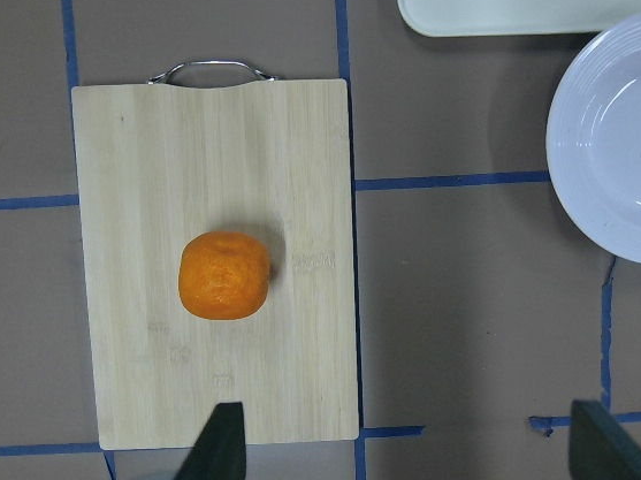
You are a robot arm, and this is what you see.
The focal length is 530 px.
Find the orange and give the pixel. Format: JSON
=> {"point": [222, 275]}
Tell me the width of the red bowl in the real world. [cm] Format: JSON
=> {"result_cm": null}
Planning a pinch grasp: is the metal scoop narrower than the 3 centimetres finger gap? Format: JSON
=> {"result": null}
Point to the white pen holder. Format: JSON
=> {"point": null}
